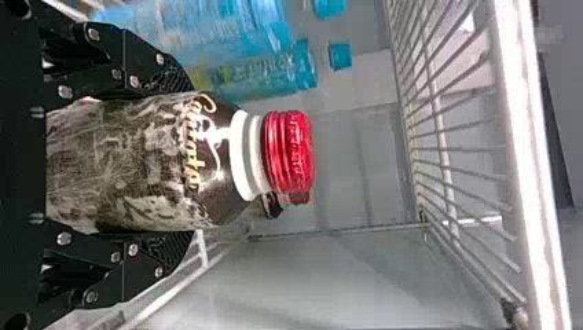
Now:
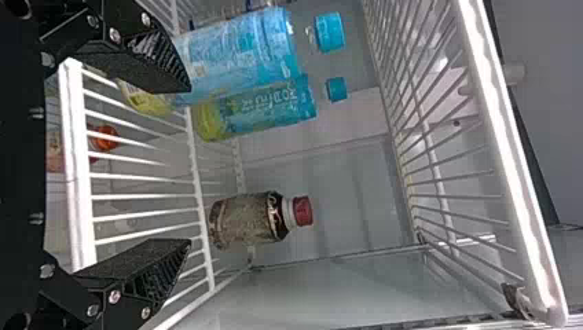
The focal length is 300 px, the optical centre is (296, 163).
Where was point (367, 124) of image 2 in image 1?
[375, 92]
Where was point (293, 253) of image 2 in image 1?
[291, 223]
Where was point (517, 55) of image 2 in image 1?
[557, 15]
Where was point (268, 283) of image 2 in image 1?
[263, 258]
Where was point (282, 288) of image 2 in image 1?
[275, 265]
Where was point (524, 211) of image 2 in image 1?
[538, 235]
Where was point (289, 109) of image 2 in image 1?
[286, 78]
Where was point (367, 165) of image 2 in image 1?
[372, 136]
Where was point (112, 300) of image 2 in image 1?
on the gripper
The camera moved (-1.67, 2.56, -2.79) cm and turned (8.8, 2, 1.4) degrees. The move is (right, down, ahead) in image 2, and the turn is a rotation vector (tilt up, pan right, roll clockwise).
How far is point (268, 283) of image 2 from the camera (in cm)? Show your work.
Same point in image 1: (263, 258)
Lens distortion: small
Corrected for the turn = (263, 258) rotated by (-8.8, -2, -1.4) degrees = (253, 313)
Disparity in y = 313 - 283 = 30 px
Pixels from centre = 313 - 163 = 150 px
Depth = (focal length * move down - pixels from centre * move ahead) / disparity = (300 * 2.56 - 150 * (-2.79)) / 30 = (768 - (-418.5)) / 30 = 1186.5 / 30 = 39.5 cm
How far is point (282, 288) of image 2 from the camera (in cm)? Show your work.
Same point in image 1: (275, 265)
Lens distortion: small
Corrected for the turn = (275, 265) rotated by (-8.8, -2, -1.4) degrees = (266, 321)
Disparity in y = 321 - 288 = 33 px
Pixels from centre = 321 - 163 = 158 px
Depth = (focal length * move down - pixels from centre * move ahead) / disparity = (300 * 2.56 - 158 * (-2.79)) / 33 = (768 - (-440.82)) / 33 = 1208.82 / 33 = 36.6 cm
